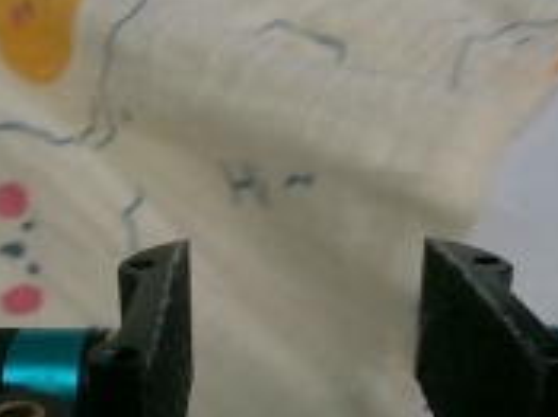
Which would the camera see as farther away: the spot at column 381, row 307 or the spot at column 20, row 354? When the spot at column 381, row 307 and the spot at column 20, row 354 are compared by camera distance, the farther is the spot at column 381, row 307.
Give me the depth of the spot at column 463, row 409. Round it. The distance between the lens and the spot at column 463, row 409 is 9 cm.
I need to know which is nearer the camera, the spot at column 4, row 138 or the spot at column 374, row 389. In this photo, of the spot at column 4, row 138 and the spot at column 374, row 389, the one closer to the camera is the spot at column 374, row 389.
Guess how far the spot at column 167, row 262 is from the lens. Round it. The camera sees the spot at column 167, row 262 at a depth of 9 cm.
Based on this photo, what's the distance between the spot at column 463, row 409 and the spot at column 374, row 389? Round it. The spot at column 463, row 409 and the spot at column 374, row 389 sit about 3 cm from each other.
Range to the spot at column 161, row 303? Round it. The spot at column 161, row 303 is at a depth of 8 cm.
